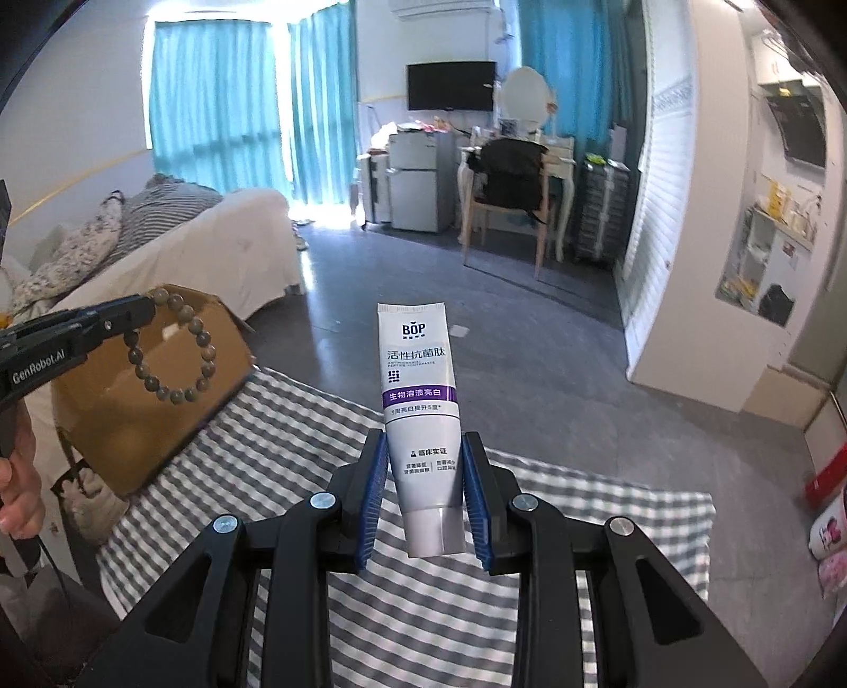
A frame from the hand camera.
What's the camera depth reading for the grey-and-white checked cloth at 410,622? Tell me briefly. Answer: Approximately 7.2 inches.
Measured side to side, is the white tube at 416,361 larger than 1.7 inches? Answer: No
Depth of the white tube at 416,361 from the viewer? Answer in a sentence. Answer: It's roughly 4.8 inches from the lens.
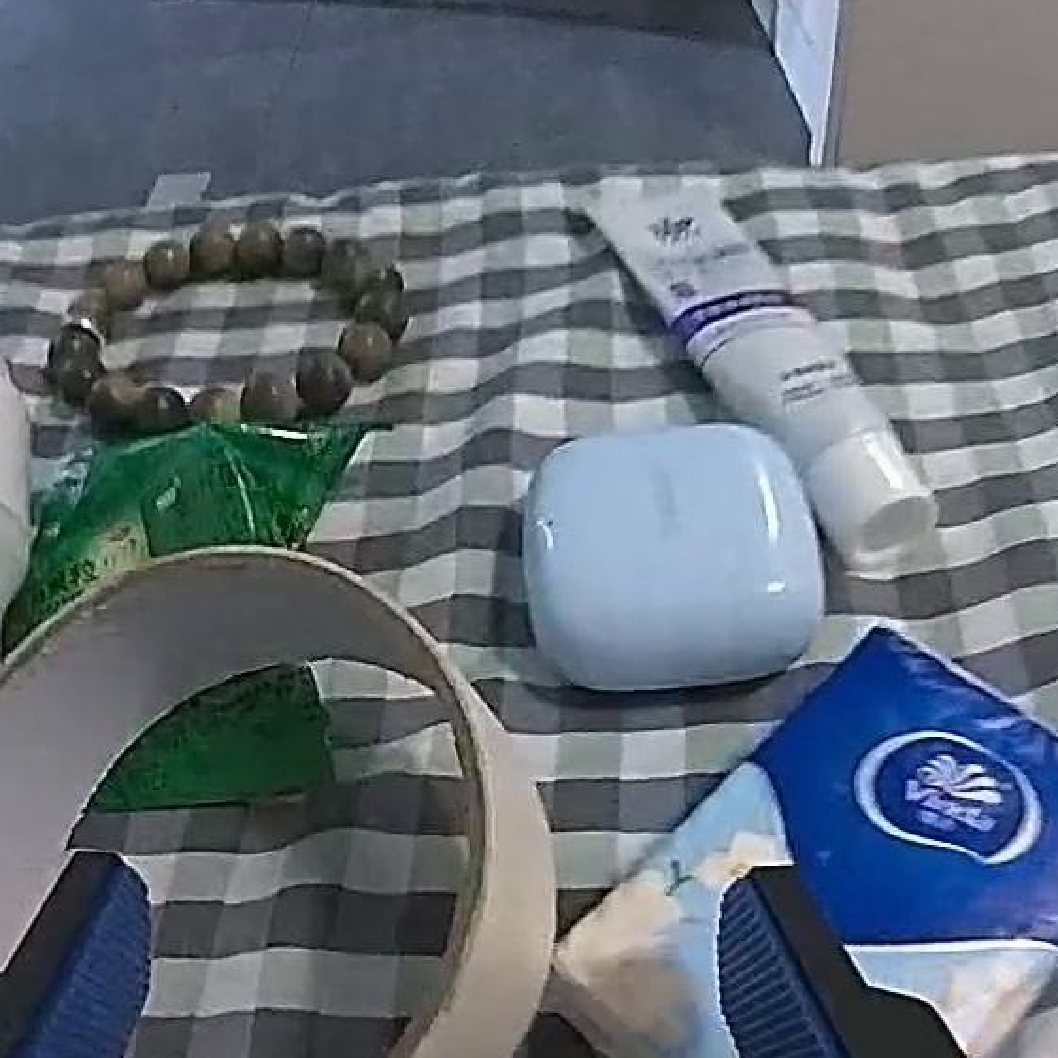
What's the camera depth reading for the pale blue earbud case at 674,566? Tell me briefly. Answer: Approximately 7.1 inches.
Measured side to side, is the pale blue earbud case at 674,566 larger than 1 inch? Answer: Yes
